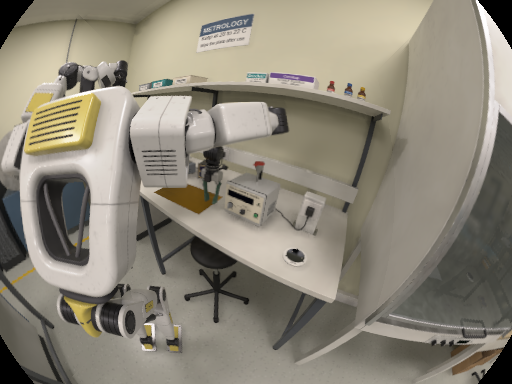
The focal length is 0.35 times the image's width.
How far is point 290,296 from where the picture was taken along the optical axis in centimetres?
133.6

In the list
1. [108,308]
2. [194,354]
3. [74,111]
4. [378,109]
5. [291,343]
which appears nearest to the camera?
[74,111]

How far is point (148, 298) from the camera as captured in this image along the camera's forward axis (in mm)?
490

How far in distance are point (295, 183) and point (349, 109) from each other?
0.597 m

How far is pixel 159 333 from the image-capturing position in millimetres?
833

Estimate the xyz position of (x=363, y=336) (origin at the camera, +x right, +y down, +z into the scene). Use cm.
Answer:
(90.3, 121.4, 93.1)

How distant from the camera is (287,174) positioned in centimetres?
112.4

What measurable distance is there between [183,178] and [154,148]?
0.101 metres

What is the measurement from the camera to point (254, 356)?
830mm

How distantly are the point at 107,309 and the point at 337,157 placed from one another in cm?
125.2

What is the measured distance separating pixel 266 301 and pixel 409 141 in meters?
1.465

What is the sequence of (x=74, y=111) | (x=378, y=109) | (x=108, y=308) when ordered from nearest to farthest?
(x=74, y=111), (x=108, y=308), (x=378, y=109)

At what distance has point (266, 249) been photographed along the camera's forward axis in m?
0.675

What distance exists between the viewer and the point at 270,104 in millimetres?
1062

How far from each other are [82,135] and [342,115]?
1.121 metres

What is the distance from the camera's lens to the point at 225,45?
40.37 inches

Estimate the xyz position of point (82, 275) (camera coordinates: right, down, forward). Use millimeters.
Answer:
(-392, 189, 227)

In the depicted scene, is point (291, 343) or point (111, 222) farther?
point (291, 343)

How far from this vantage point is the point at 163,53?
1335 mm

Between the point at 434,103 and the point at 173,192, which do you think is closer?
the point at 434,103

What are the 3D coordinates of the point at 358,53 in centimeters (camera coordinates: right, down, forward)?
(59.3, -80.2, 67.6)

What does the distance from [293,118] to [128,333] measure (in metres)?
1.271
